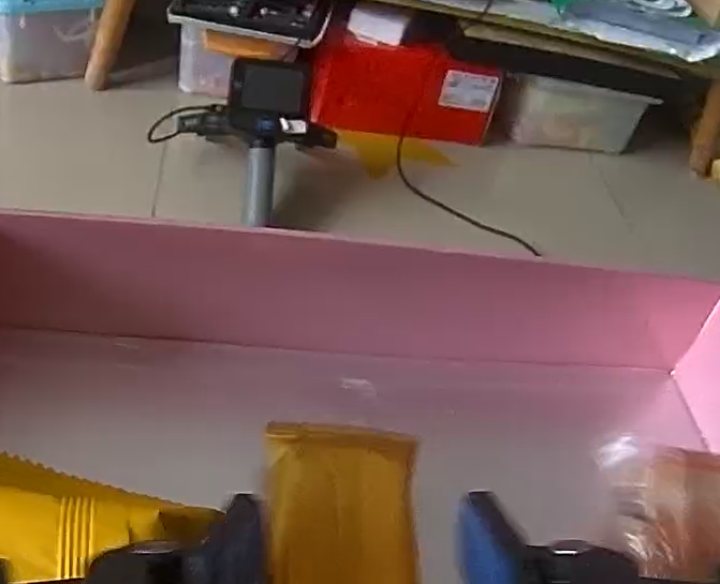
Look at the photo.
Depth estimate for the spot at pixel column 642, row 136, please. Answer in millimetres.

About 1200 millimetres.

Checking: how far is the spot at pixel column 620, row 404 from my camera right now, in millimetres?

About 267 millimetres.

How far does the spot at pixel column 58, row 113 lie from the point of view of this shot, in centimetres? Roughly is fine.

About 91 centimetres.

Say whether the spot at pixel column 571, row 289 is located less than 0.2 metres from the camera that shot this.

No.

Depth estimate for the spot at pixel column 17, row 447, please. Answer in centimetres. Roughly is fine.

About 20 centimetres.

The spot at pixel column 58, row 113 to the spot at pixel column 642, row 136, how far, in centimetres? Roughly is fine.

About 86 centimetres.

